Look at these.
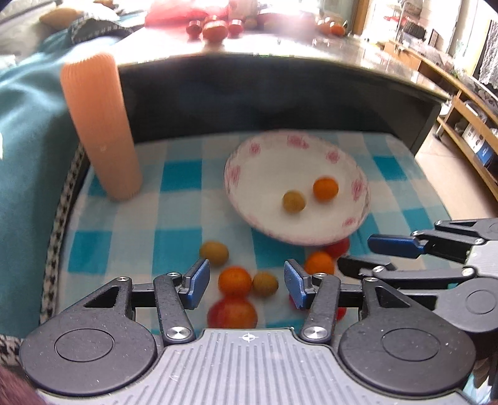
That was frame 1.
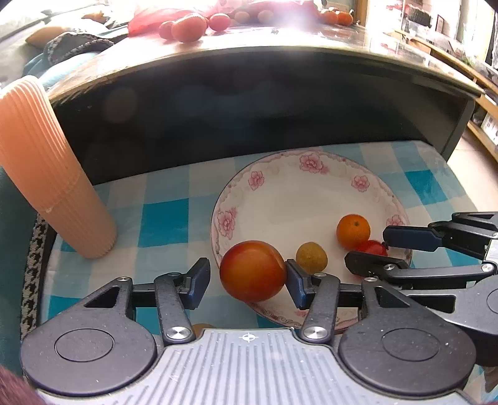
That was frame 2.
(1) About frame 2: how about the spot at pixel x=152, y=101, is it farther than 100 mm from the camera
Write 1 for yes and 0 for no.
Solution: 1
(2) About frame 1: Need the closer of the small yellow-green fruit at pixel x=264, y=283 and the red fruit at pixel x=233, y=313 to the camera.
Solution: The red fruit is the nearer one.
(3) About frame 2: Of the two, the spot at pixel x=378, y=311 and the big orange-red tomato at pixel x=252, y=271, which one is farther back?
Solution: It's the big orange-red tomato at pixel x=252, y=271.
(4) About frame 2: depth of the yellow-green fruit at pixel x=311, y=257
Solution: 180 mm, roughly.
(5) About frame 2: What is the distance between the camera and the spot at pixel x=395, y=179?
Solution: Close to 259 mm.
